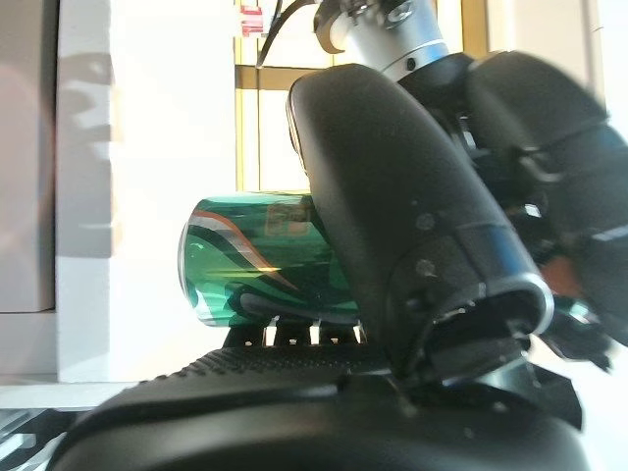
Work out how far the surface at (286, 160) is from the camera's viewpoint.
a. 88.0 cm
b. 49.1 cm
a.
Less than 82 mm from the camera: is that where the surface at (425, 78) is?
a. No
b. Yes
a.
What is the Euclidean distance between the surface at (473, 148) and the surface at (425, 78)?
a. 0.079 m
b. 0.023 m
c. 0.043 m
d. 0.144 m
c.
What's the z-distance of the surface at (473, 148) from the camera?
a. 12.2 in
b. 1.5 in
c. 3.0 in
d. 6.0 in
d.
